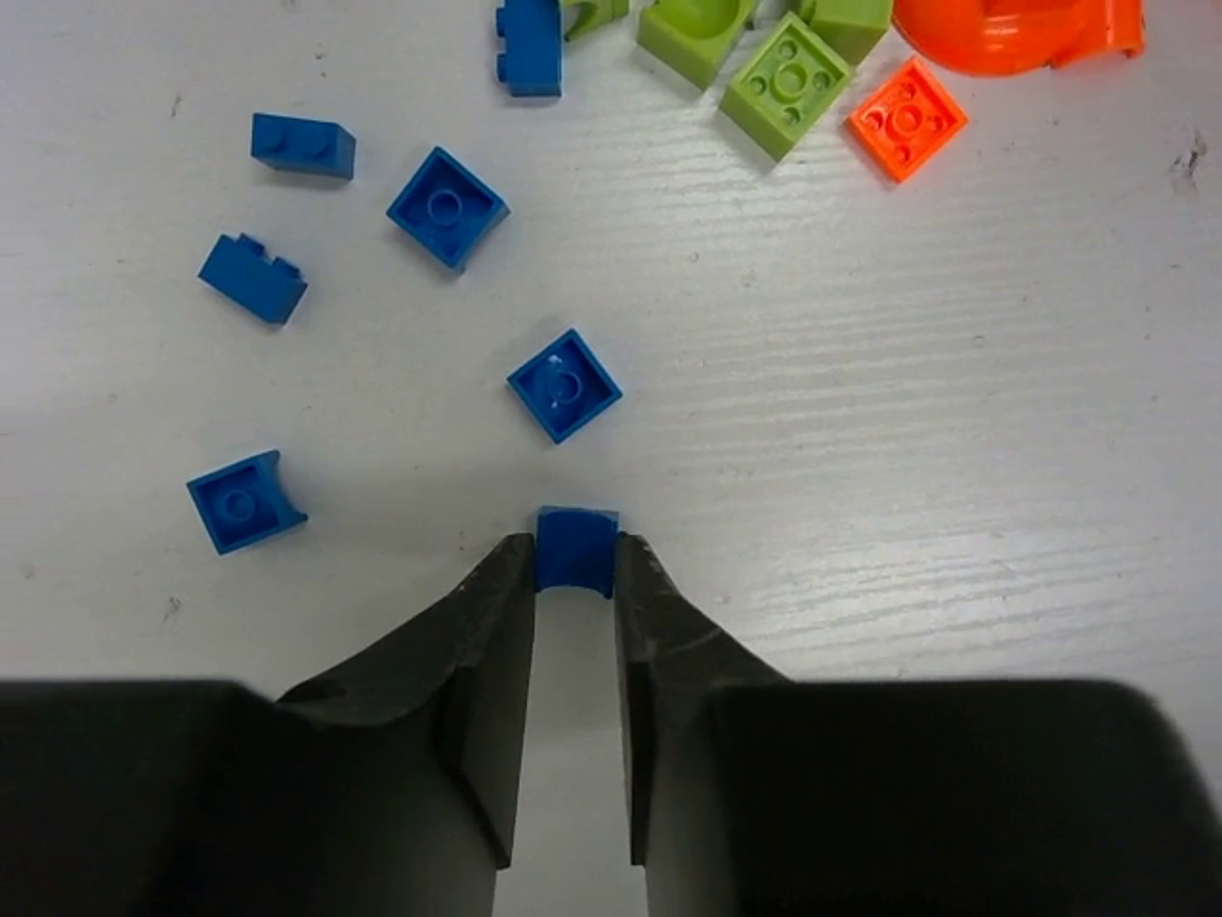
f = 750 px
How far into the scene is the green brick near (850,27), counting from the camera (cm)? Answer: Looking through the camera, the green brick near (850,27) is about 12 cm away.
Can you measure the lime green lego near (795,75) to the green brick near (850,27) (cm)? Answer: The 3D distance between the lime green lego near (795,75) and the green brick near (850,27) comes to 1 cm.
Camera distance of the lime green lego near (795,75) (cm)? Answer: From where the picture was taken, the lime green lego near (795,75) is about 13 cm away.
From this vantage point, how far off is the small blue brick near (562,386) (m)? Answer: In this image, the depth of the small blue brick near (562,386) is roughly 0.14 m.
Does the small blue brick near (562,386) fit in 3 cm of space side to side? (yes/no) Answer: Yes.
